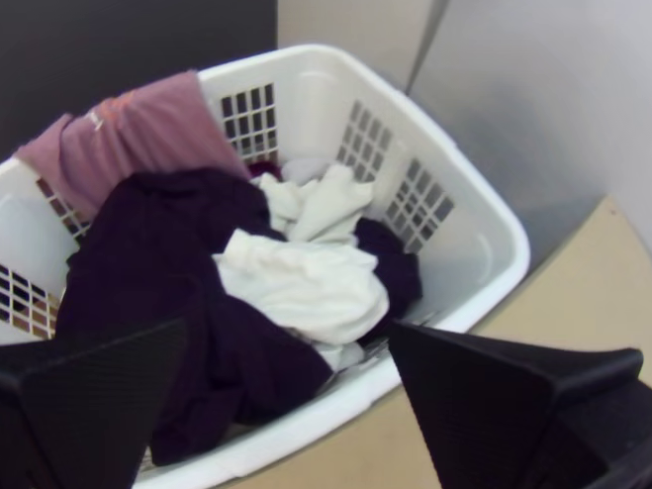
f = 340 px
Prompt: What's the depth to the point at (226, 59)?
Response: 92.6 centimetres

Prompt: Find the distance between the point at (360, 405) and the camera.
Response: 21.2 centimetres

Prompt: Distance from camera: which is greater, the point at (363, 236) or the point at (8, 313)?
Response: the point at (363, 236)

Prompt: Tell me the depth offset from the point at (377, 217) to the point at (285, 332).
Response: -21.5 centimetres

